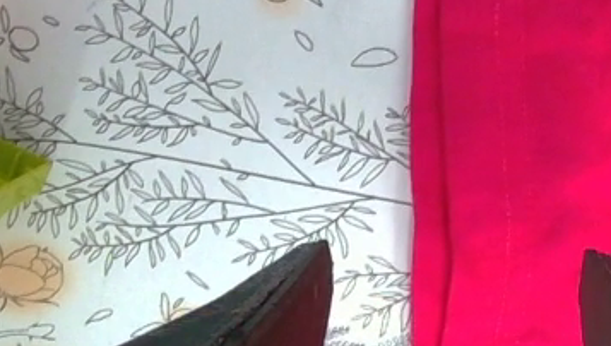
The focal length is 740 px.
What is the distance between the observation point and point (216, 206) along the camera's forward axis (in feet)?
0.675

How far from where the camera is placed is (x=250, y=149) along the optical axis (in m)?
0.200

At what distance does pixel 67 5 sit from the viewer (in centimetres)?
19.7

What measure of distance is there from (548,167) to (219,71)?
0.286 feet

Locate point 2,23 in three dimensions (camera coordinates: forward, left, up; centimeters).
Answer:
(20.1, 7.3, 3.7)

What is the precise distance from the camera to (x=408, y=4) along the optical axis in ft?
0.594

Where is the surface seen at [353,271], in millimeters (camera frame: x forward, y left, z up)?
(205, -14, -27)

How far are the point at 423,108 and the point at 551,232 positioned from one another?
0.155ft

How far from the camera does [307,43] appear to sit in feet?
0.619

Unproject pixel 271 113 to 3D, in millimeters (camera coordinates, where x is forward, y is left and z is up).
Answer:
(196, 8, 15)

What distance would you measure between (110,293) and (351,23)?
0.332ft

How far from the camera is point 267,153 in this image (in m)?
0.199

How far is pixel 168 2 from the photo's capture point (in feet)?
0.630

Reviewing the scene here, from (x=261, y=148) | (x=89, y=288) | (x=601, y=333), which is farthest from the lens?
(x=89, y=288)

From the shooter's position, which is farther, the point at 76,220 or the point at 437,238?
the point at 76,220

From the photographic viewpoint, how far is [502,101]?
17.8 cm

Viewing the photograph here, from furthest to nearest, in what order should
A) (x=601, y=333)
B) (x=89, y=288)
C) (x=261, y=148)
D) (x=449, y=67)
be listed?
(x=89, y=288) → (x=261, y=148) → (x=449, y=67) → (x=601, y=333)

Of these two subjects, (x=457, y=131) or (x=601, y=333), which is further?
(x=457, y=131)

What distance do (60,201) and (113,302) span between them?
0.031m

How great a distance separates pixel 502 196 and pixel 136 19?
0.102 meters

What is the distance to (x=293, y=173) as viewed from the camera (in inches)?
7.85

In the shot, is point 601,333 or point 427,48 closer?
point 601,333

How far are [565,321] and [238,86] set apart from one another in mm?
108
